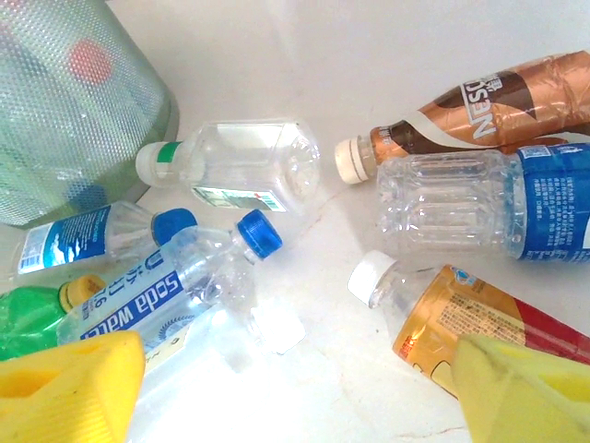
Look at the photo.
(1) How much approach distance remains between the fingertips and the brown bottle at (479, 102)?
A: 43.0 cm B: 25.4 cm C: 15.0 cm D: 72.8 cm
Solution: C
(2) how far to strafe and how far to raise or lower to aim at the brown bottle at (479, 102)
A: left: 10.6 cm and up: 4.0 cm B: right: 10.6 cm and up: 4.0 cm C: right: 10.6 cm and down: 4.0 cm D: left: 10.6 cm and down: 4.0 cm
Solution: B
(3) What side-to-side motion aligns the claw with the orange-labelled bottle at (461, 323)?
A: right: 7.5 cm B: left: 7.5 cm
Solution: A
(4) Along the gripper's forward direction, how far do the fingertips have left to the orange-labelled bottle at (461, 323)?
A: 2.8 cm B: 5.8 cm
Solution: B
